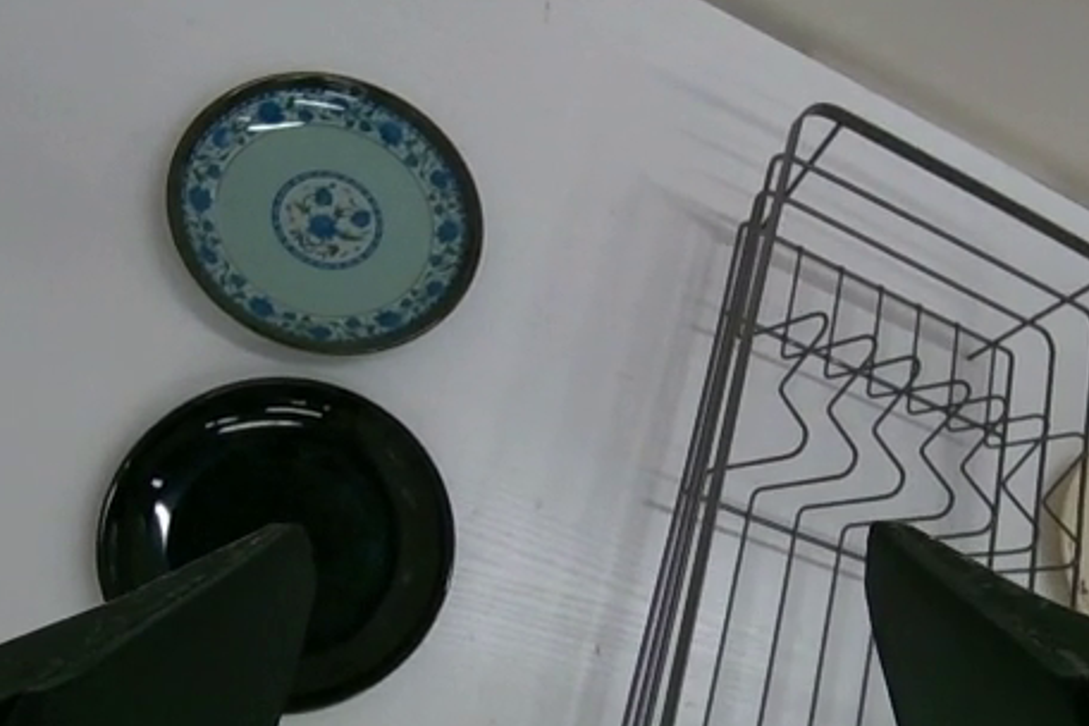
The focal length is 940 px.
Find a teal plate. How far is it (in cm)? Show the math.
Location: (321, 206)
Endpoints: (168, 213), (481, 213)
Span in the image = 481 - 168 = 313 px
Real span ≈ 14.9 cm
Distance = focal length * real span / span in the image = 940 * 14.9 / 313 = 44.7 cm
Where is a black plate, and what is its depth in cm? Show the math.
Location: (259, 452)
Endpoints: (141, 441), (433, 618)
Span in the image = sqrt((433 - 141)^2 + (618 - 441)^2) = 341 px
Real span ≈ 14.9 cm
Distance = focal length * real span / span in the image = 940 * 14.9 / 341 = 41.1 cm
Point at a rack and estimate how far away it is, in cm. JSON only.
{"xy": [927, 349], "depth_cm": 60.7}
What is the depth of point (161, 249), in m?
0.436
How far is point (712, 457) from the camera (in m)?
0.523
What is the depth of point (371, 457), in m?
0.443
